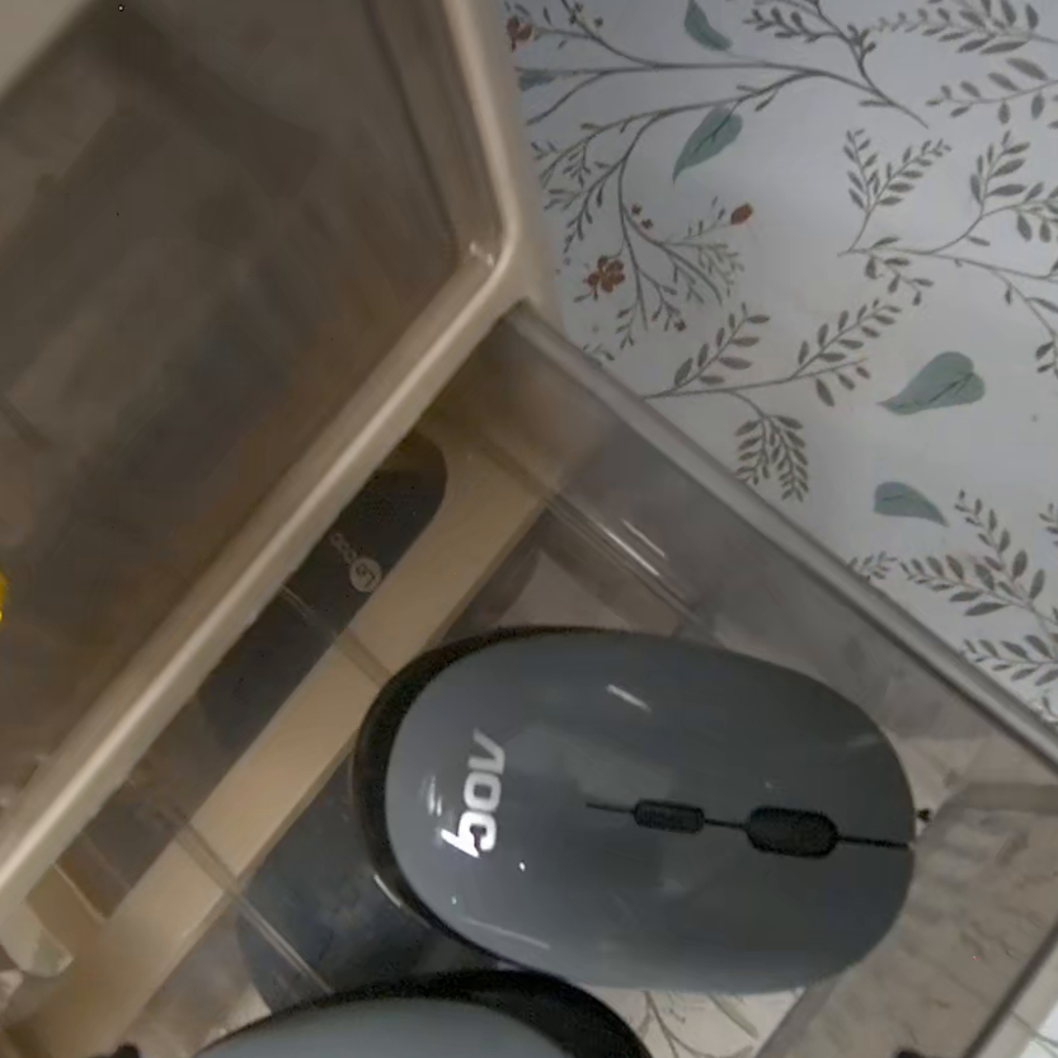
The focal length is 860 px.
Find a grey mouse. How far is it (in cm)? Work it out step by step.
Pixel: (634, 807)
Edges: (356, 787), (912, 834)
Apparent size = sqrt((912 - 356)^2 + (834 - 787)^2) = 558 px
Physical size ≈ 10.3 cm
Depth = focal length * physical size / apparent size = 860 * 10.3 / 558 = 15.9 cm
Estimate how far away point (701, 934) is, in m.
0.152
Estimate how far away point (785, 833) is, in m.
0.154
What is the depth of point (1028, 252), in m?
0.284
